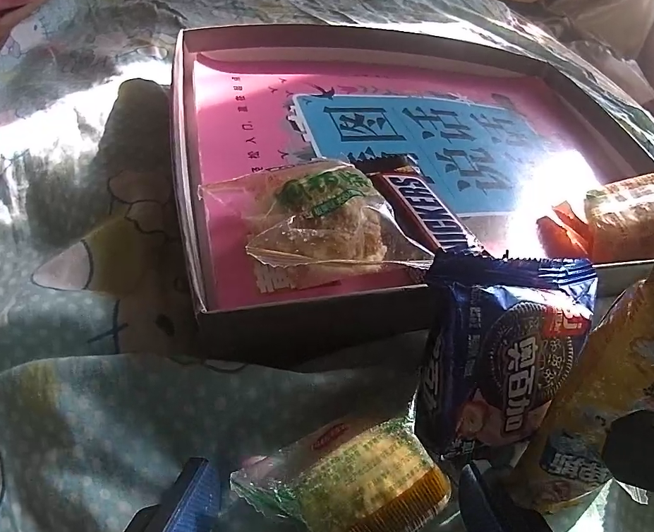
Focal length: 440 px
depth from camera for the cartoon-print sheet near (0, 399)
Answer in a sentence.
The camera sees the cartoon-print sheet near (0, 399) at a depth of 10.2cm.
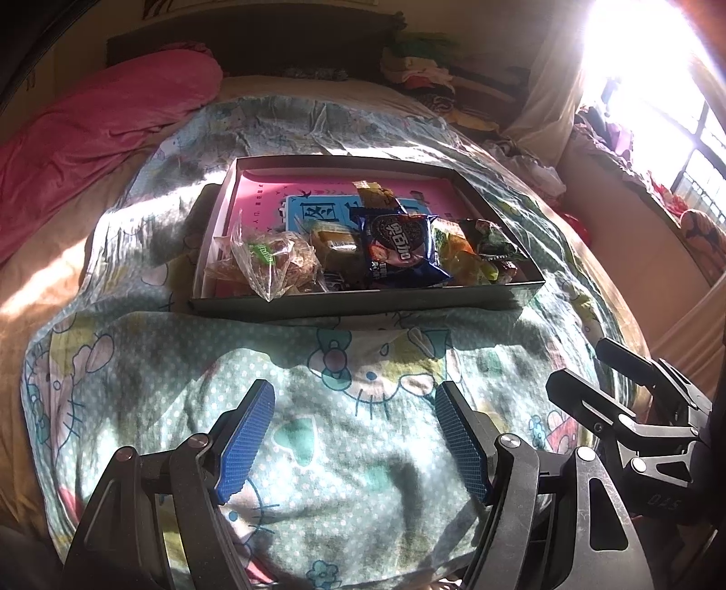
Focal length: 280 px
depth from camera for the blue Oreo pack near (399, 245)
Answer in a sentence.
The camera sees the blue Oreo pack near (399, 245) at a depth of 19.3cm.
